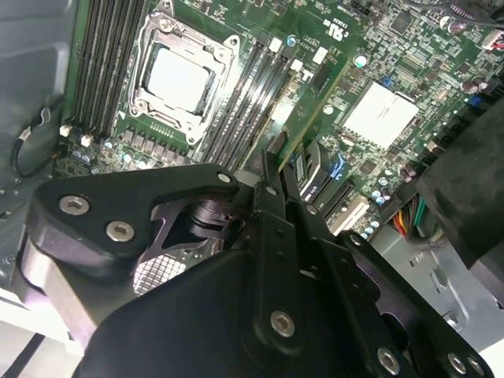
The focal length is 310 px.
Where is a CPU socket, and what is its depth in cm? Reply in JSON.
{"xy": [184, 68], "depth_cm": 24.8}
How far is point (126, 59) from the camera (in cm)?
25.3
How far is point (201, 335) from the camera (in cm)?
6.3
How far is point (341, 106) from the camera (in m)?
0.258
